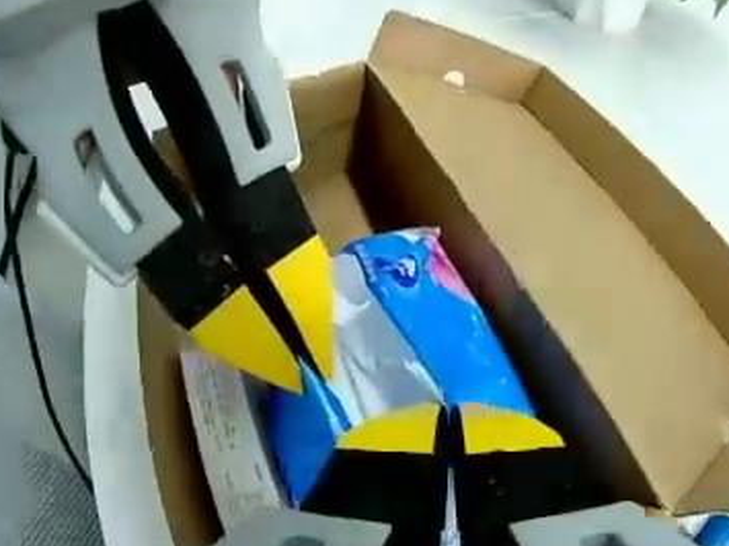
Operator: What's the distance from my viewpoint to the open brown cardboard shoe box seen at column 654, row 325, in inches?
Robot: 7 inches
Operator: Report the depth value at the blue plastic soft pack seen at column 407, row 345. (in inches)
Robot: 6 inches
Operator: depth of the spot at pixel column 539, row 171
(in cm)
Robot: 24 centimetres
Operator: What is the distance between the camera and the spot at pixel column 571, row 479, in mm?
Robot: 67 millimetres
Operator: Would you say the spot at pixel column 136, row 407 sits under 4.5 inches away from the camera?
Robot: nope
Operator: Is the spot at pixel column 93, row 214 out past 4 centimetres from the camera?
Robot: yep
